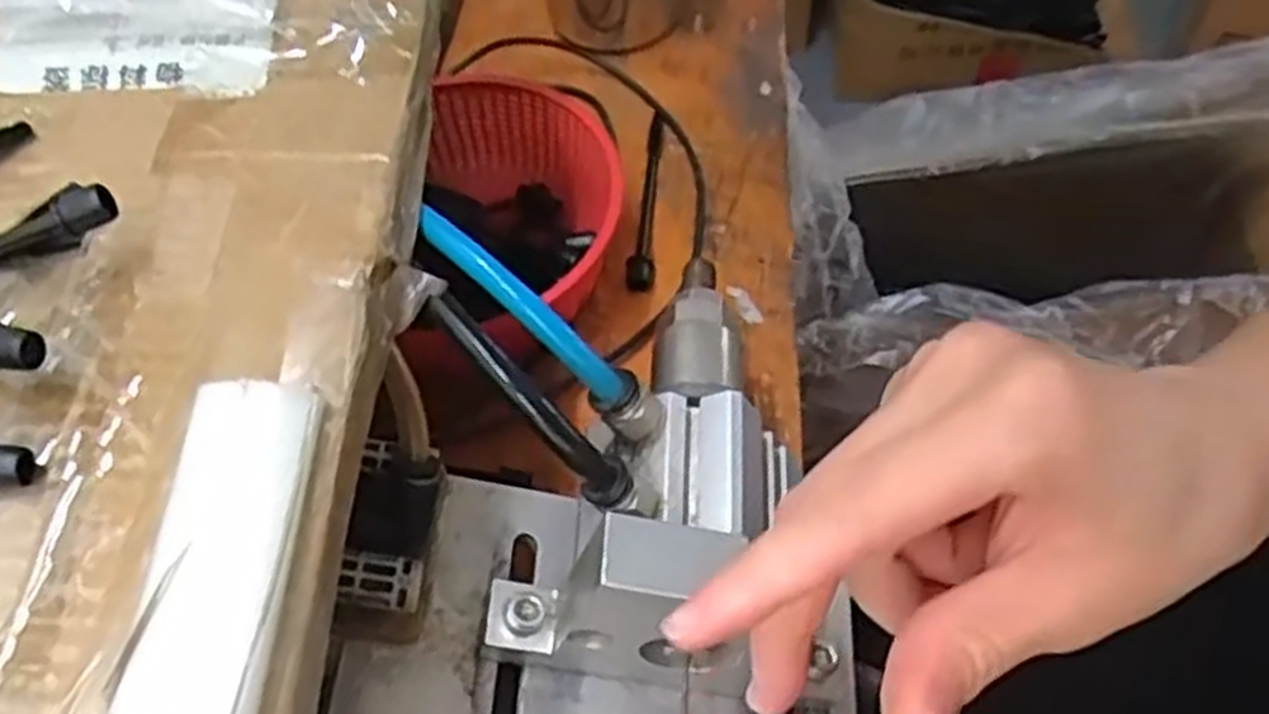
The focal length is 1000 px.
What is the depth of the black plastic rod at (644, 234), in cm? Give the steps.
Edges: (651, 118), (638, 294)
Actual size ≈ 7.6 cm
Apparent size = √((651 − 638)² + (294 − 118)²) = 176 px
Depth = focal length × actual size / apparent size = 1000 × 7.6 / 176 = 43.2 cm
